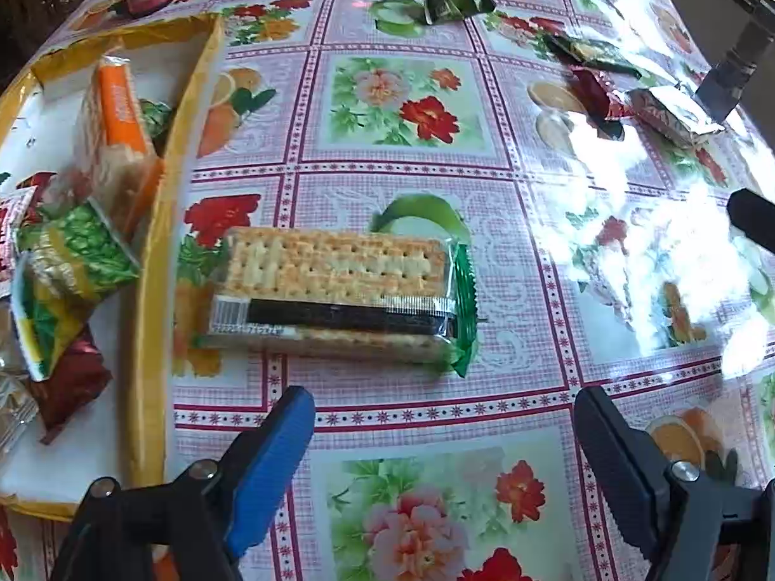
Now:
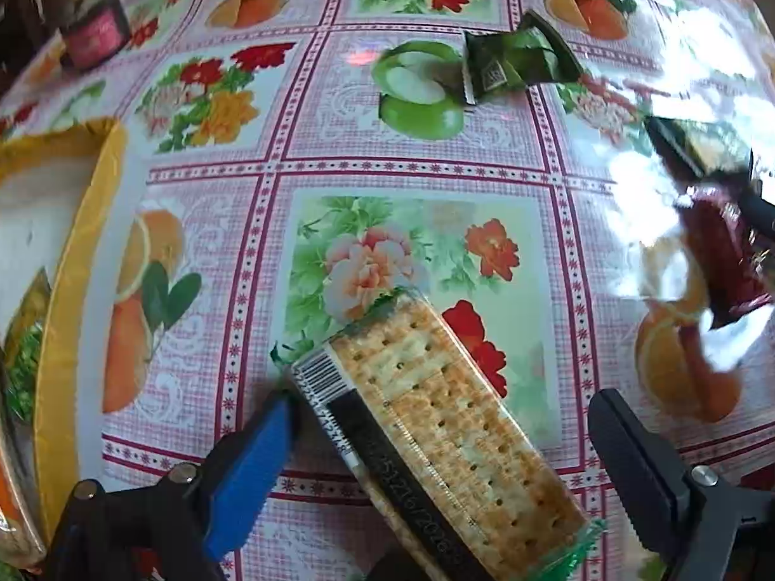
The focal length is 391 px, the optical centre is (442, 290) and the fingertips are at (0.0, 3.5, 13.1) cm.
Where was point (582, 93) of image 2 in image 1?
[499, 22]
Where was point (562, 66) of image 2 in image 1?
[484, 4]
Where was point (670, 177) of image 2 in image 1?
[559, 62]
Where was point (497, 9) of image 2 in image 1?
out of view
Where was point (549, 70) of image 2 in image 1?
[476, 6]
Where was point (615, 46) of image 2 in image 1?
[525, 0]
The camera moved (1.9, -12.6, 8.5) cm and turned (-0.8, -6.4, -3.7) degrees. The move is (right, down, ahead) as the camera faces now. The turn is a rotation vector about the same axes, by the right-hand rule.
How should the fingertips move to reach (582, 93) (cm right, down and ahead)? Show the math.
Same point in image 1: (499, 22)
Lens distortion: too large to triangulate
Depth by eye ≈ 19.2 cm
Right of the camera ≈ 8.0 cm
Down from the camera ≈ -11.2 cm
From the fingertips = (right, down, depth) - fingertips = (8.0, -11.2, 19.2) - (0.0, 3.5, 13.1) = (8.0, -14.7, 6.1) cm
Is that point where the fingertips would close? no
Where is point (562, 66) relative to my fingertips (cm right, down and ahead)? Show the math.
Same point in image 1: (484, 4)
Lens distortion: too large to triangulate
Depth by eye ≈ 16.4 cm
Right of the camera ≈ 6.0 cm
Down from the camera ≈ -11.1 cm
From the fingertips = (right, down, depth) - fingertips = (6.0, -11.1, 16.4) - (0.0, 3.5, 13.1) = (6.0, -14.6, 3.3) cm
Is that point where the fingertips would close? no
